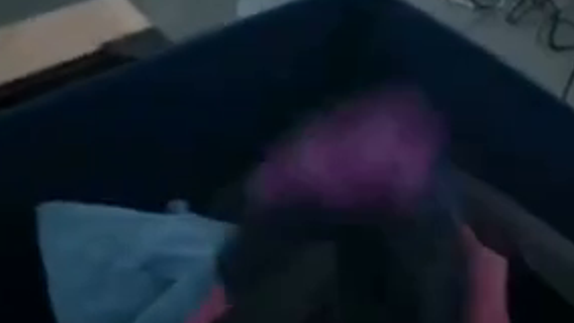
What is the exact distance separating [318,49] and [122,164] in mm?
113

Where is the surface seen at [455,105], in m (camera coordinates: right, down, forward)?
(0.085, -0.028, 0.319)

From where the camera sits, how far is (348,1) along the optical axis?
0.332m

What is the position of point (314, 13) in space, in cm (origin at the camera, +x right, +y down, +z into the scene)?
(1.5, -7.4, 32.7)

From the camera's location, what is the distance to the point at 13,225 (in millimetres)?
285

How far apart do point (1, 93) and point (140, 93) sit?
0.419m

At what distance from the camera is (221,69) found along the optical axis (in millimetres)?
312

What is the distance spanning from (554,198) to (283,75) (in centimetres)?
14.6

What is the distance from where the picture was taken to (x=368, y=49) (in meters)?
0.346

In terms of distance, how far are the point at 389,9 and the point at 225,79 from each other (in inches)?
3.54

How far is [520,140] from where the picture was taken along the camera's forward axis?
29.7 cm

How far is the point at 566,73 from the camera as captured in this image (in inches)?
68.62

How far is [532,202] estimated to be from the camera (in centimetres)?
30.1

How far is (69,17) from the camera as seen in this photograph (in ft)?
2.446

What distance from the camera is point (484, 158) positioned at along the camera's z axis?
12.44 inches

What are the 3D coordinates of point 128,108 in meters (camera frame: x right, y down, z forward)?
(-0.067, -0.023, 0.292)
